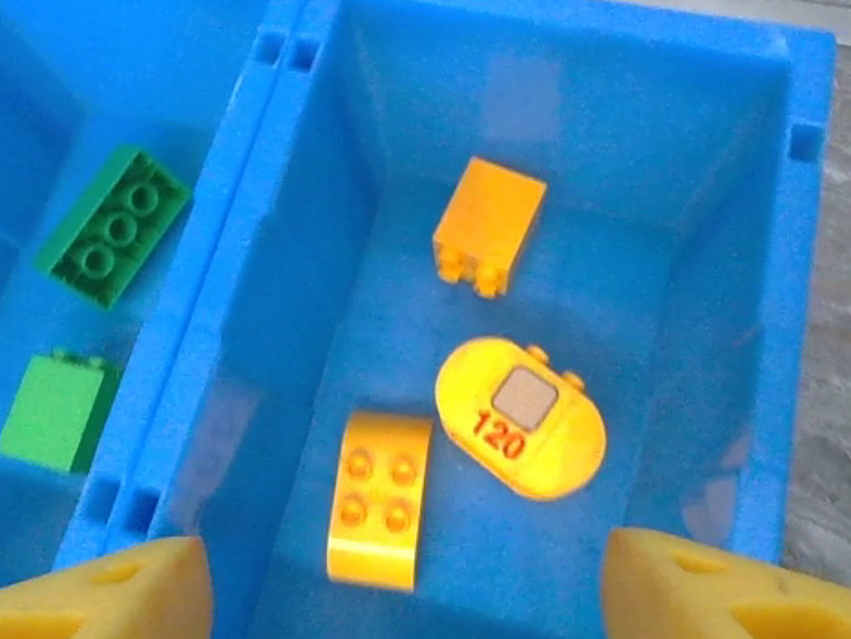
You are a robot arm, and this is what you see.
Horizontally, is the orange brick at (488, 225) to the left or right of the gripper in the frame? right
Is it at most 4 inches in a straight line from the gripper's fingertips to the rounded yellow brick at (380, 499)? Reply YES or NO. NO
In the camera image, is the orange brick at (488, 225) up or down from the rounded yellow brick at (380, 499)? up
